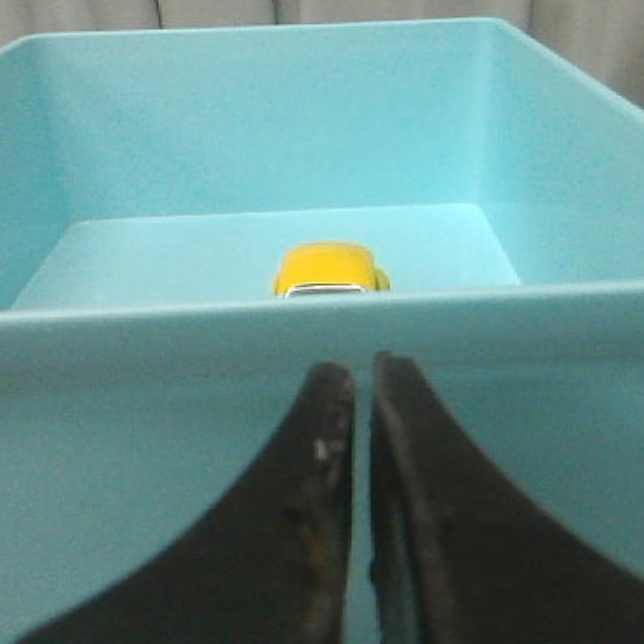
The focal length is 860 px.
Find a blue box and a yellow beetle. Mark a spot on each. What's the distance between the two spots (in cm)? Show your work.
Blue box: pixel (53, 350), depth ~ 14.1 cm
Yellow beetle: pixel (315, 267), depth ~ 30.5 cm
Gap in the image plane ~ 3.5 cm
Depth gap = 30.5 - 14.1 = 16.4 cm
Total distance = sqrt(gap in the image plane**2 + depth gap**2) = sqrt(3.5**2 + 16.4**2) = 16.8 cm
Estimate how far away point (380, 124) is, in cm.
44.9
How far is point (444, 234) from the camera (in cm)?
43.3
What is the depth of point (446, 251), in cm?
41.3
